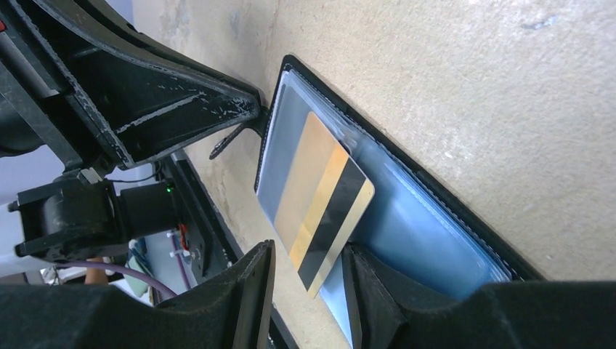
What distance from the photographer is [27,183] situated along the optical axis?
0.571 m

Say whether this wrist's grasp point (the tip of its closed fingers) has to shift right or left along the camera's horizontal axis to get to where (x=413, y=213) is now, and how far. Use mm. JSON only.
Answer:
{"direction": "right", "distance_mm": 40}

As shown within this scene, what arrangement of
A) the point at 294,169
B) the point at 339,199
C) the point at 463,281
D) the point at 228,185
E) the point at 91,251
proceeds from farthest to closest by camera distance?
the point at 91,251 > the point at 228,185 > the point at 294,169 > the point at 339,199 > the point at 463,281

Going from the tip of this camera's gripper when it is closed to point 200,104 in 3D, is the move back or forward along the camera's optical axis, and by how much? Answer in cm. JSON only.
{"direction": "forward", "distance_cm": 3.1}

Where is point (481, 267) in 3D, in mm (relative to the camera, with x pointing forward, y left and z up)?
(102, -55, -29)

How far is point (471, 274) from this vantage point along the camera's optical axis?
10.5 centimetres

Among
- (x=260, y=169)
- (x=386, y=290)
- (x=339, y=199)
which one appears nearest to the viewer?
(x=386, y=290)

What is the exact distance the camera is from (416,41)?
0.111 m

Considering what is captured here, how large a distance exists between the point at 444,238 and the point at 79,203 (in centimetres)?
35.8

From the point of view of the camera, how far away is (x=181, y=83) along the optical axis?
0.170m

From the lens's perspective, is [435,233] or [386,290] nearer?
[386,290]

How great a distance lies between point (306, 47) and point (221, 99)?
5.8 cm

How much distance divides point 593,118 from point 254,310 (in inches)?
4.35

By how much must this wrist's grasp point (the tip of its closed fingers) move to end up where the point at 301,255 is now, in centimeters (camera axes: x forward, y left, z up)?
(2.8, 0.5, -1.7)

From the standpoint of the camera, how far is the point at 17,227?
0.976ft

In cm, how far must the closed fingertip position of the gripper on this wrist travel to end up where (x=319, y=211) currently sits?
1.3

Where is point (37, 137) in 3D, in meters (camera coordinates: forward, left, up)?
(0.164, 0.145, 0.022)

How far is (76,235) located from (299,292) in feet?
0.804

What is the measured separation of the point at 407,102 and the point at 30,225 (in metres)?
0.367

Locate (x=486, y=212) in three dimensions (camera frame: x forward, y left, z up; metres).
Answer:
(0.103, -0.057, -0.011)

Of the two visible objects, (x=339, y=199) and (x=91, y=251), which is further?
(x=91, y=251)

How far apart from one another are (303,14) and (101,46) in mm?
96

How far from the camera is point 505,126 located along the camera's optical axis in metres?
0.093

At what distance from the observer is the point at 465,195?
108mm

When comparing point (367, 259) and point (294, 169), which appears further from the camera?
point (294, 169)

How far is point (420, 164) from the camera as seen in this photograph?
12.0 centimetres

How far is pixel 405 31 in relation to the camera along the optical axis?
11.4 centimetres
